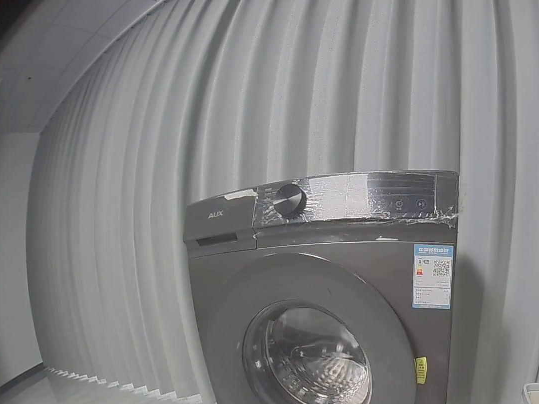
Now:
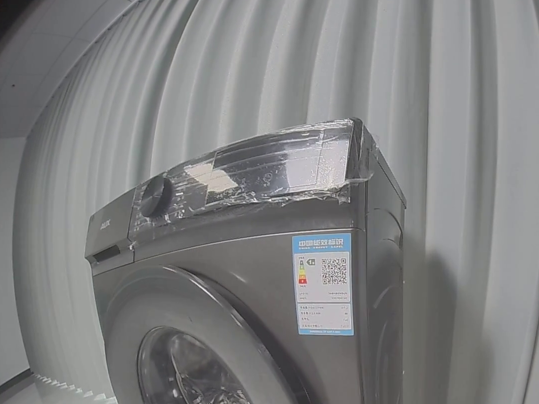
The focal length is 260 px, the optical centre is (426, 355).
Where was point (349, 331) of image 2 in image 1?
[447, 306]
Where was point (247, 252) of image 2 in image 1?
[378, 251]
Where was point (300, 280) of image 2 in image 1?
[417, 272]
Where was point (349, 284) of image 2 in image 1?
[450, 277]
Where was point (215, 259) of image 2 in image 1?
[348, 253]
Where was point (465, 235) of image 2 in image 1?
[491, 241]
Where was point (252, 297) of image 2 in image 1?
[378, 281]
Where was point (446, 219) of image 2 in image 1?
[476, 228]
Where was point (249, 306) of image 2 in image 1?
[375, 287]
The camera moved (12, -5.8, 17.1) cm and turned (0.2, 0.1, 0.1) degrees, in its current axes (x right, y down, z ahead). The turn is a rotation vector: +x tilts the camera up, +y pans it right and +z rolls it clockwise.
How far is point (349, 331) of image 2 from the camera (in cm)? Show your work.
Same point in image 1: (447, 306)
Lens distortion: small
Corrected for the turn = (447, 306) rotated by (-0.2, -0.1, -0.1) degrees = (446, 307)
Parallax in x = 446 - 349 = 97 px
Pixels from centre = 446 - 426 = 20 px
Depth = (focal length × move right - pixels from centre × move ahead) / parallax = (260 × 12 - 20 × 17.1) / 97 = (3120 - 342) / 97 = 2778 / 97 = 28.6 cm
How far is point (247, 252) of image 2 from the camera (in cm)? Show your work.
Same point in image 1: (378, 251)
Lens distortion: too large to triangulate
Estimated depth ≈ 24.8 cm
